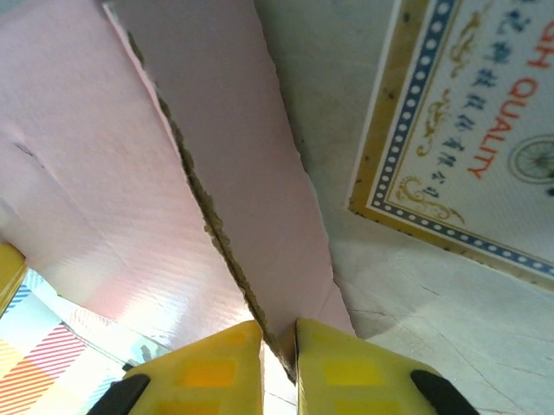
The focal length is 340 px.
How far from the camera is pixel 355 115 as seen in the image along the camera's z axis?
0.236 ft

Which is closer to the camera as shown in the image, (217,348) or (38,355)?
(217,348)

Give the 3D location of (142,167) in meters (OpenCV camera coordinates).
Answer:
(-0.046, -0.015, 0.121)

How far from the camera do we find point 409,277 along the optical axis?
0.314 ft

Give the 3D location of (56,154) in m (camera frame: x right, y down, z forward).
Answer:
(-0.095, -0.024, 0.148)

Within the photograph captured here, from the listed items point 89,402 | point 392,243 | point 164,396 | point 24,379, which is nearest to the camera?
point 164,396

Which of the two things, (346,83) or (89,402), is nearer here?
(346,83)

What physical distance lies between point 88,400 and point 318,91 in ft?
2.89

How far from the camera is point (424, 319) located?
10.4 centimetres

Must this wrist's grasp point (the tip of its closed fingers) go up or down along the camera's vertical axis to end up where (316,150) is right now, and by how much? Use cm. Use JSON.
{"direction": "up", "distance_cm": 4.9}

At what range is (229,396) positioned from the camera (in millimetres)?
57

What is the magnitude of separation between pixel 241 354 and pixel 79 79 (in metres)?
0.10

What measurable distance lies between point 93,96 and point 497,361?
148 millimetres

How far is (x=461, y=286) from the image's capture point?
88 mm

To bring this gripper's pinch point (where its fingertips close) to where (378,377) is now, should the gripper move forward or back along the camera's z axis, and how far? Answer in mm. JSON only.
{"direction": "back", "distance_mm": 27}

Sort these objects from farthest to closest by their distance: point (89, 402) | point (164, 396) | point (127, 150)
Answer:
point (89, 402), point (127, 150), point (164, 396)

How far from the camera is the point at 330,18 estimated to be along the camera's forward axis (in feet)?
0.20

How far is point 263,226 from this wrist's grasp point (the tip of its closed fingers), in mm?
34

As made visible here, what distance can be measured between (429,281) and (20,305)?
740mm

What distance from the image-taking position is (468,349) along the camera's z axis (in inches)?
4.03

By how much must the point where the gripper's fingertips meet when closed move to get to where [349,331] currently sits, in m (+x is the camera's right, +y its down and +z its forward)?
(0.027, 0.011, 0.033)

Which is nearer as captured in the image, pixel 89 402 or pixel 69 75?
pixel 69 75

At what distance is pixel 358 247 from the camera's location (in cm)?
9.8

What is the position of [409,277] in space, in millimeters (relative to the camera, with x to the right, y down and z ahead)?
(38, 19, 95)

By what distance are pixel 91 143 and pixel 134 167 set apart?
0.02 meters

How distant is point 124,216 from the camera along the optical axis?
154 millimetres

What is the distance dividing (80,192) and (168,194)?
0.07 metres
